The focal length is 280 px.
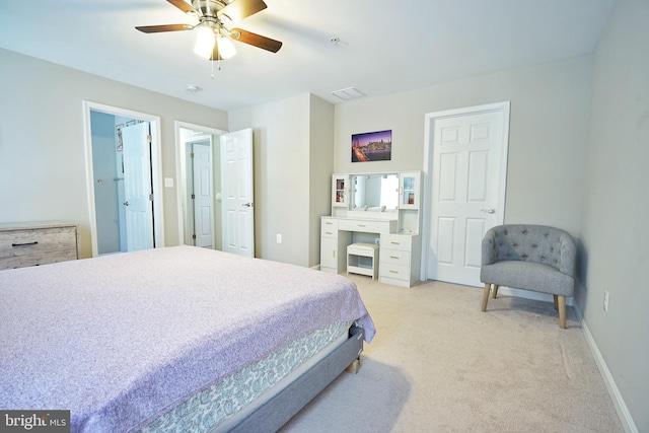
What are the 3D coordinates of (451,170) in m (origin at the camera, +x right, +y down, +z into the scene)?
(1.56, -0.56, 3.43)

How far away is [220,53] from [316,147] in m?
1.95

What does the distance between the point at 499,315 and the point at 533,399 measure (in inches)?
45.9

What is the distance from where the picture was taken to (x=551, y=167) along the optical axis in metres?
2.86

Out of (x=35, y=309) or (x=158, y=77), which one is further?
(x=158, y=77)

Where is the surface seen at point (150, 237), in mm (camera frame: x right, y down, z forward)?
(-2411, 295, 3887)

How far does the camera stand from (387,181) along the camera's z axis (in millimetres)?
3799

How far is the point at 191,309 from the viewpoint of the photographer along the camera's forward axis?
3.81ft

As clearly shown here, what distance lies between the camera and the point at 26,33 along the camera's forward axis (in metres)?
2.35

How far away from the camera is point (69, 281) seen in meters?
1.53

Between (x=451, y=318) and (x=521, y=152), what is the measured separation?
6.32 feet

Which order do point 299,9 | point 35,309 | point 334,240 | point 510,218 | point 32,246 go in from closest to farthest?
point 35,309 < point 299,9 < point 32,246 < point 510,218 < point 334,240

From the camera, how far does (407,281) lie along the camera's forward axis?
132 inches

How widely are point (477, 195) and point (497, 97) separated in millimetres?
1081

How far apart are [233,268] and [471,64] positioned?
3.00 metres

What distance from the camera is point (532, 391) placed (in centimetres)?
159

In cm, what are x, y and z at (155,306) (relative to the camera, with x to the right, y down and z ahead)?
(-72, 38, 119)

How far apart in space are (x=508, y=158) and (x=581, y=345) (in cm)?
187

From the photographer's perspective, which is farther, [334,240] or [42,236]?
[334,240]

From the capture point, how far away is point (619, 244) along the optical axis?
5.50ft

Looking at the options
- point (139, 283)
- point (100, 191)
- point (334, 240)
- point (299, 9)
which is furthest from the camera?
point (100, 191)

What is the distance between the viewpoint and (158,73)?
10.3 ft

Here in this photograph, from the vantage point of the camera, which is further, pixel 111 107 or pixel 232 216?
pixel 232 216
